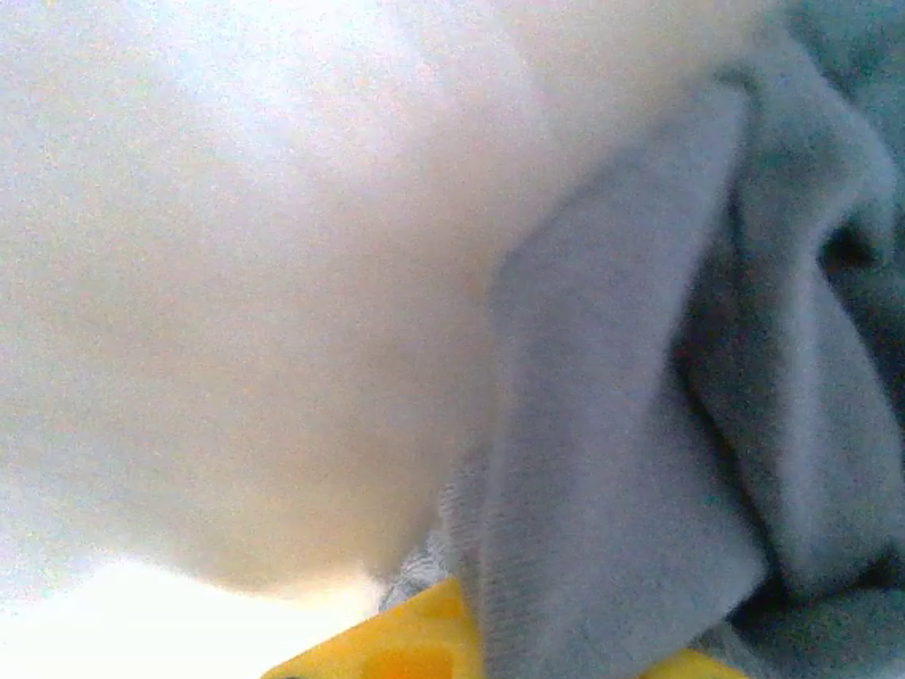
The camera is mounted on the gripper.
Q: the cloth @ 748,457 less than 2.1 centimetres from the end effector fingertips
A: No.
